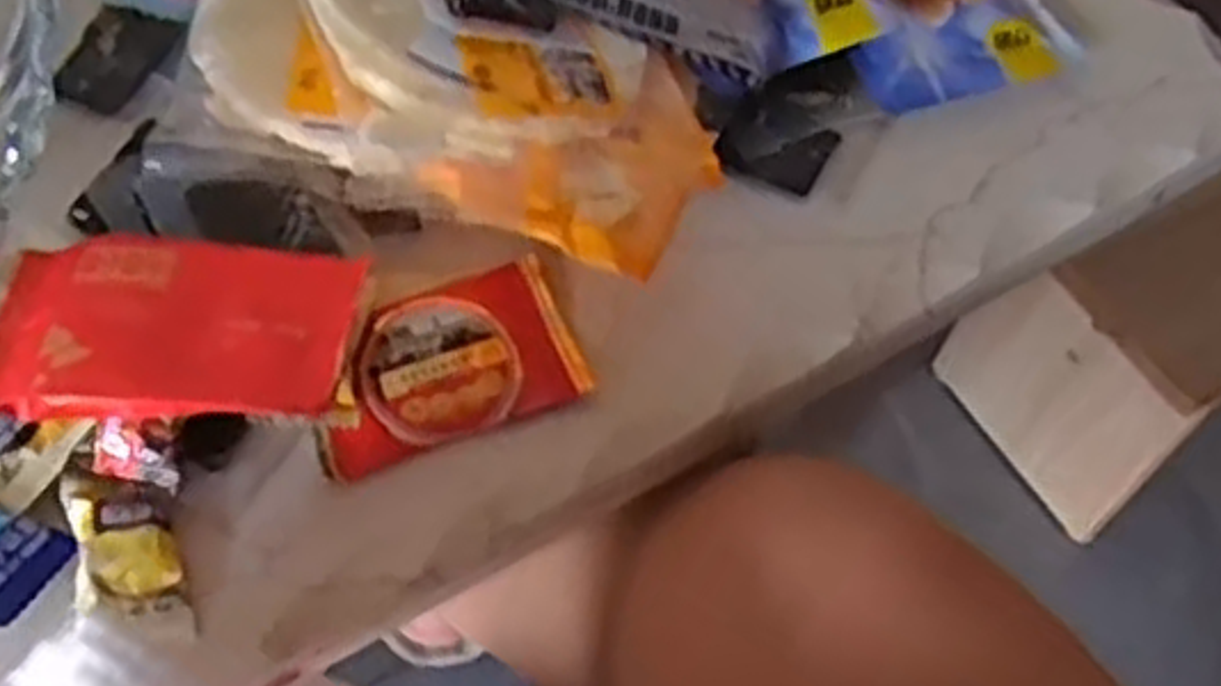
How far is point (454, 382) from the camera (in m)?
0.404
